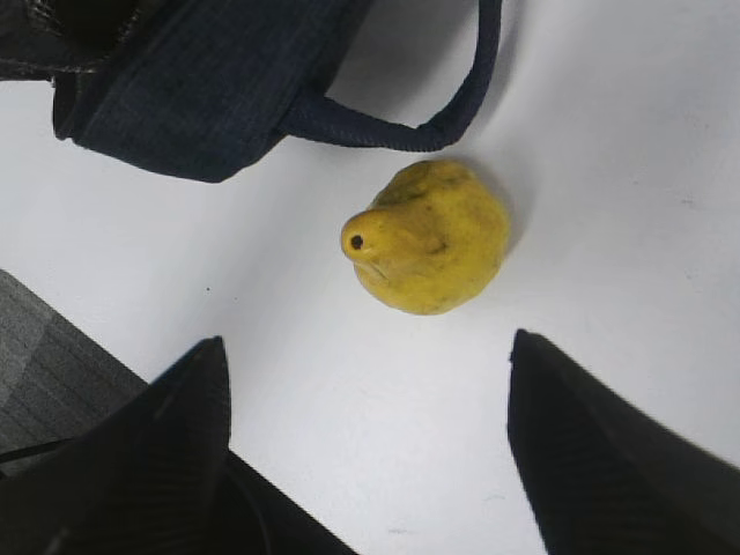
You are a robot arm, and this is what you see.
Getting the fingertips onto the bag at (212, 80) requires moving four centimetres left, five centimetres up and seven centimetres forward.
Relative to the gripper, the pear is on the right.
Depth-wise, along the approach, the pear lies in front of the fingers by eleven centimetres.
